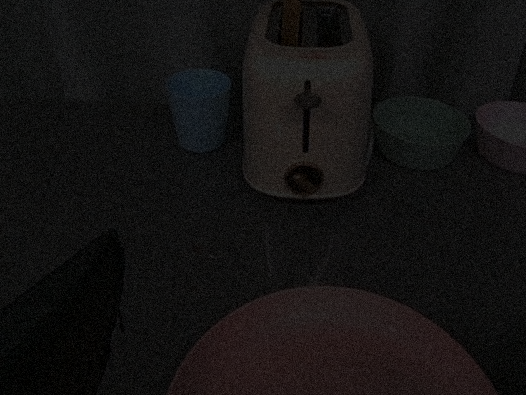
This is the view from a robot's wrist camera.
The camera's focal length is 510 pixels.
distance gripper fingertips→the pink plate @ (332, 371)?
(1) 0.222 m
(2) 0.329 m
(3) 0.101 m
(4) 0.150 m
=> 2
